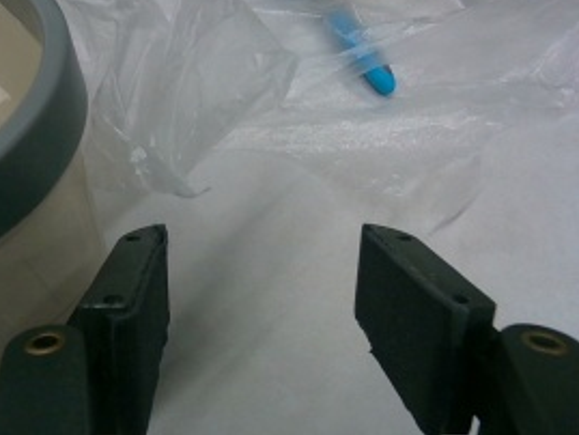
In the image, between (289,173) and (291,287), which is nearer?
(291,287)

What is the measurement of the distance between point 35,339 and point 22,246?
3.0 cm

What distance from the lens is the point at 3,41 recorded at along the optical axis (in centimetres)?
11.2

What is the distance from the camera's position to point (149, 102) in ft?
0.627

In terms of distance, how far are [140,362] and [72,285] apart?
3.4 cm

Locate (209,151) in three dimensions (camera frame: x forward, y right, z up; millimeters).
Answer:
(184, -32, 26)

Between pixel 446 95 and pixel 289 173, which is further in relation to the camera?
pixel 446 95

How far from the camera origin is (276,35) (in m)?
0.219

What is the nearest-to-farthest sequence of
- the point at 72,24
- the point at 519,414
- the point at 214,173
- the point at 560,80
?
the point at 519,414, the point at 214,173, the point at 72,24, the point at 560,80

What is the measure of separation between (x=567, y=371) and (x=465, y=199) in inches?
5.07

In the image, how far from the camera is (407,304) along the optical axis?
8.5cm

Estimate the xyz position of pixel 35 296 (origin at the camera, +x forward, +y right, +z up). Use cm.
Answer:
(10.1, -5.9, -1.8)

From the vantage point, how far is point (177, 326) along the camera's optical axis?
146mm

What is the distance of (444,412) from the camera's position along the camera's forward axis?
78 mm

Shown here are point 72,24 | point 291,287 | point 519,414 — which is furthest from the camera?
point 72,24

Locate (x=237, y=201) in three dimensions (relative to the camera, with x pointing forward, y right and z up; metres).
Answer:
(0.174, -0.020, 0.006)

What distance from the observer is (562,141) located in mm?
210

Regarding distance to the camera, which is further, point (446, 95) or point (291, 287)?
point (446, 95)

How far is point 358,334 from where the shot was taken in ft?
0.502

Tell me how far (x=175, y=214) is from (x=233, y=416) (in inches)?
2.88

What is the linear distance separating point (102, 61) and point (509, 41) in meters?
0.191

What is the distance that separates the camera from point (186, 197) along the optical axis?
172 mm

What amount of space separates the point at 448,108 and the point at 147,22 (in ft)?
0.457
